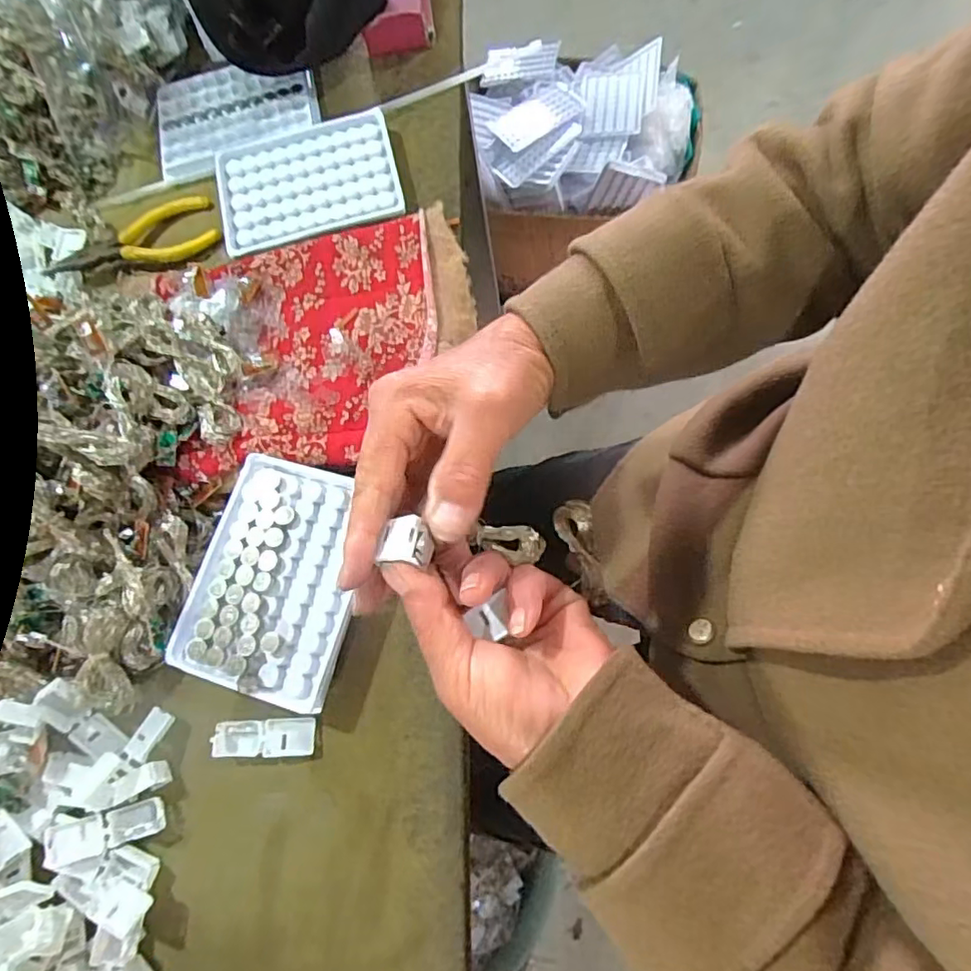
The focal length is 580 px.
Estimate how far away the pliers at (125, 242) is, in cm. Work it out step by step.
Opposite edges: (51, 275), (209, 197)
True size across the line of sight ~ 13.1 cm
Size in the image = sqrt((209 - 51)**2 + (275 - 197)**2) = 176 px
Depth = focal length * true size / size in the image = 580 * 13.1 / 176 = 43.2 cm
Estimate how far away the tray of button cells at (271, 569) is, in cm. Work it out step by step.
Opposite edges: (320, 468), (243, 695)
True size across the line of sight ~ 13.9 cm
Size in the image = sqrt((320 - 243)**2 + (695 - 468)**2) = 240 px
Depth = focal length * true size / size in the image = 580 * 13.9 / 240 = 33.6 cm
